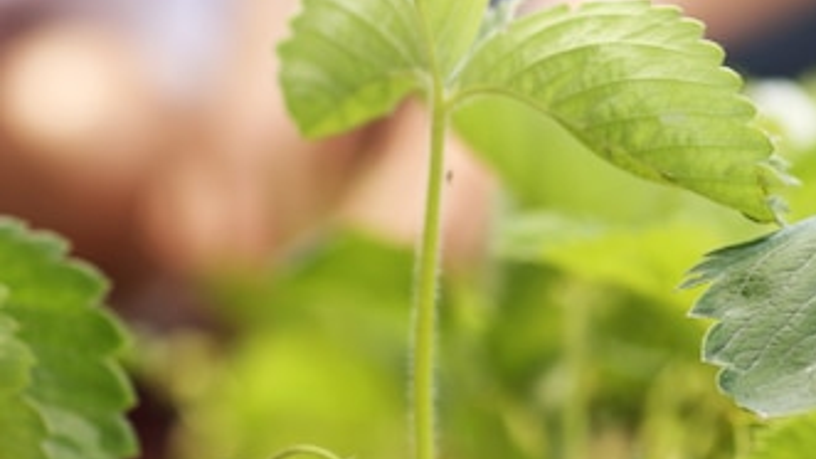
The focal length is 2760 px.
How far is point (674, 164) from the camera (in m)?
0.48
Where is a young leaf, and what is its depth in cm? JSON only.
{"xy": [634, 95], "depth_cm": 48.1}
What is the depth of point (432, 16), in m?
0.49
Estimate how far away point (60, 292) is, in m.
0.55
